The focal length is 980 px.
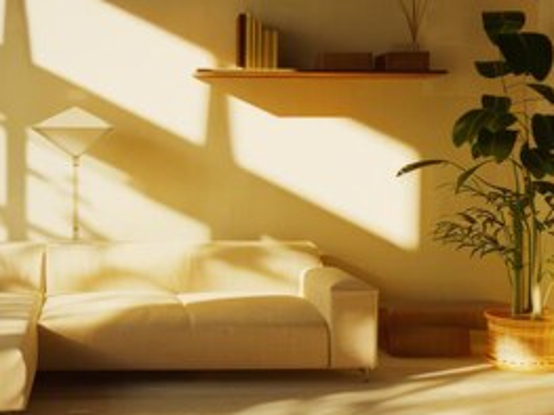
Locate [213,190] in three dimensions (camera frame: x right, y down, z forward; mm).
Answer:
(-401, -106, 6214)

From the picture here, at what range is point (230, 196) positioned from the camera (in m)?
6.24

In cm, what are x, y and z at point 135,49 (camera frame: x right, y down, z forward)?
(-88, -99, 606)

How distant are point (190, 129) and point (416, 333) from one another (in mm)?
1839

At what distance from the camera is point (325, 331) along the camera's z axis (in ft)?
16.8

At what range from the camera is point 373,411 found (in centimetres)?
463

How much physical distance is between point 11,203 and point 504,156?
2.93 meters

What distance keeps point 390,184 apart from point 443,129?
0.49 metres

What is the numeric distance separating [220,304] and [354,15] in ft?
7.19

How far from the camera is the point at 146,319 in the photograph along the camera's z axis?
4.98 meters

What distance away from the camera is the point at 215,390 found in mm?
4910

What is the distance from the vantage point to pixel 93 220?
6.07 metres

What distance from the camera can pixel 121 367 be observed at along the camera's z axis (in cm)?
491

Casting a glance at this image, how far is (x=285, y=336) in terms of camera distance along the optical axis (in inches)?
199

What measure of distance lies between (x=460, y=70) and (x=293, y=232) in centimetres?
150

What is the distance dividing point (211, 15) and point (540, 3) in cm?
213

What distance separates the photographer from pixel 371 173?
252 inches

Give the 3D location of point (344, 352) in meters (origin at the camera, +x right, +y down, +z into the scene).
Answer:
(0.34, 0.74, 5.13)
